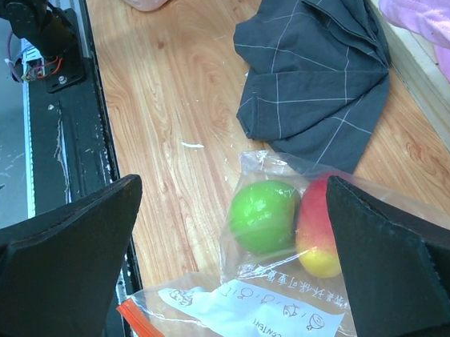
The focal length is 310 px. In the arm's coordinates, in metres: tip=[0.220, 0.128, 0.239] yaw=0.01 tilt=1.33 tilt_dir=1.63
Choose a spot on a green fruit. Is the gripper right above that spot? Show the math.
Green fruit: pixel (261, 216)
Going straight down, the gripper lands at: (267, 240)
Offset right in the image ≈ -0.005 m
Offset up in the image ≈ 0.021 m
Image right, in the arm's axes = (cos(yaw), sin(yaw)) = (cos(0.01), sin(0.01)) = (1.000, 0.010)
Image up, in the arm's axes = (-sin(yaw), cos(yaw)) = (-0.010, 1.000)
Move = offset right × image right + offset up × image up = -0.005 × (1.000, 0.010) + 0.021 × (-0.010, 1.000) = (-0.005, 0.021) m
Goal = tip + move = (0.220, 0.128) + (-0.005, 0.021) = (0.215, 0.149) m
Length of the move = √((-0.005)² + 0.021²) = 0.022 m
Lined up (within 0.02 m)? 0.022 ≥ 0.02, so no
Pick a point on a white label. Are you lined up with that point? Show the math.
White label: pixel (243, 309)
Going straight down, the gripper lands at: (267, 240)
Offset right in the image ≈ -0.014 m
Offset up in the image ≈ -0.058 m
Image right, in the arm's axes = (cos(yaw), sin(yaw)) = (cos(0.01), sin(0.01)) = (1.000, 0.010)
Image up, in the arm's axes = (-sin(yaw), cos(yaw)) = (-0.010, 1.000)
Move = offset right × image right + offset up × image up = -0.014 × (1.000, 0.010) + (-0.058) × (-0.010, 1.000) = (-0.013, -0.058) m
Goal = tip + move = (0.220, 0.128) + (-0.013, -0.058) = (0.207, 0.070) m
Length of the move = √((-0.013)² + (-0.058)²) = 0.059 m
Lined up (within 0.02 m)? 0.059 ≥ 0.02, so no
